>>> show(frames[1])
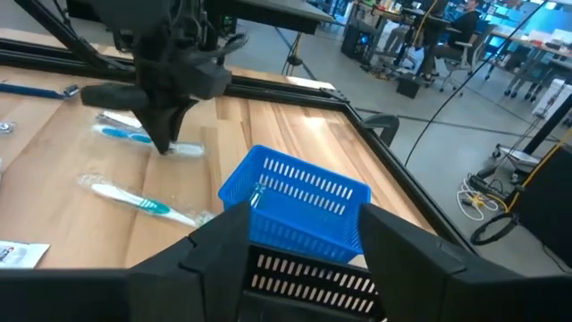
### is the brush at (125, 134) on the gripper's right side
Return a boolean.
false

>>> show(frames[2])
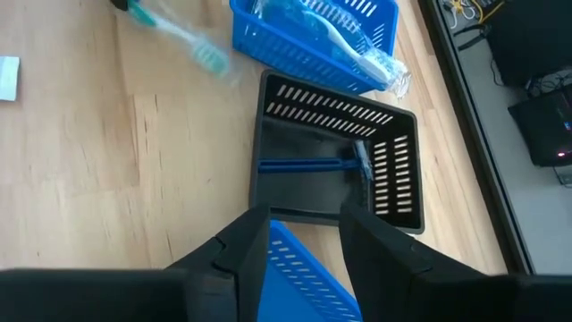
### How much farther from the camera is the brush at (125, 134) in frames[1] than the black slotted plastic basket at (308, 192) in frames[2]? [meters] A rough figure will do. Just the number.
0.14

